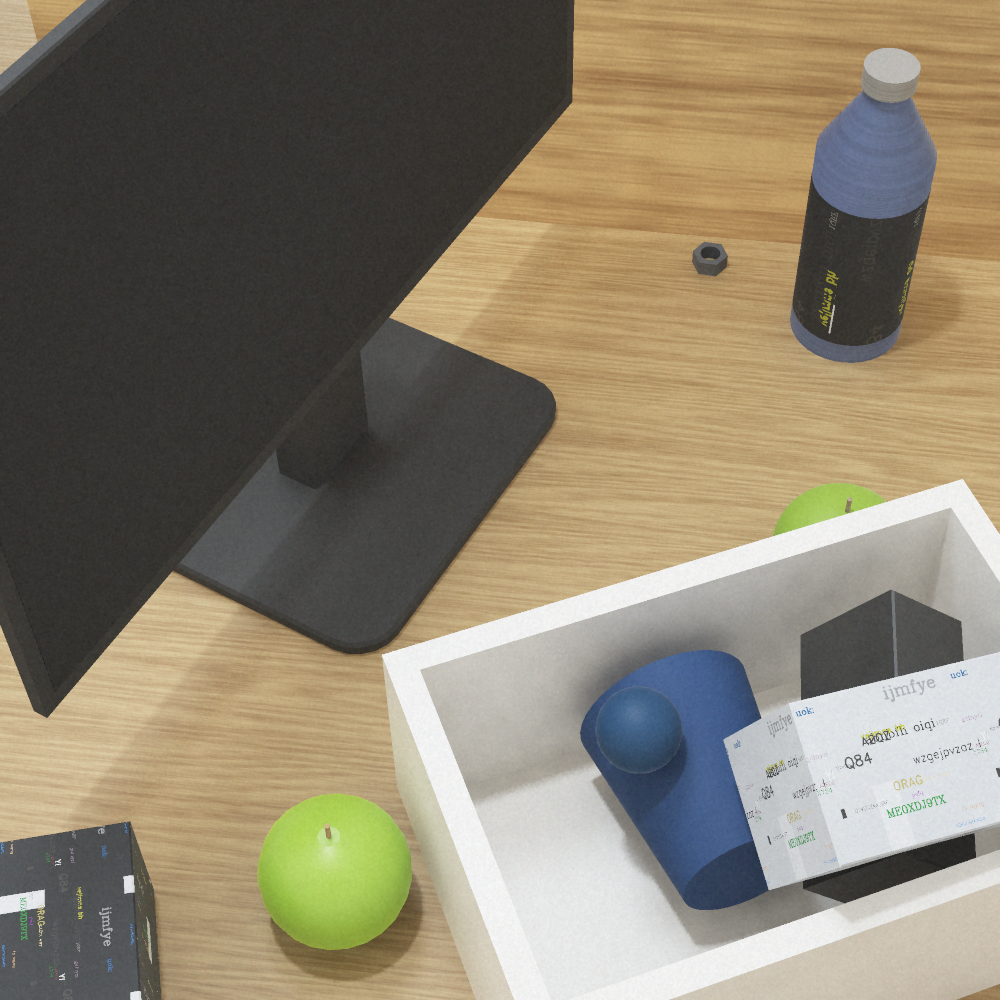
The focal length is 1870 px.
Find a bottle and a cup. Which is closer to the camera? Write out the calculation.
Bottle: pixel (864, 216), depth ≈ 104.3 cm
Cup: pixel (694, 781), depth ≈ 86.3 cm
Compare the depths: 86.3 < 104.3
Closer to the camera: cup
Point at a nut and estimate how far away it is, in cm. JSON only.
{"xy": [712, 253], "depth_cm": 119.0}
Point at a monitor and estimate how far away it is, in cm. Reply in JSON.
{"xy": [251, 308], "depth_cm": 89.6}
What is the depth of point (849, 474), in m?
1.08
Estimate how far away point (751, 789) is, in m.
0.82
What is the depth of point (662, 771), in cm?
87.1
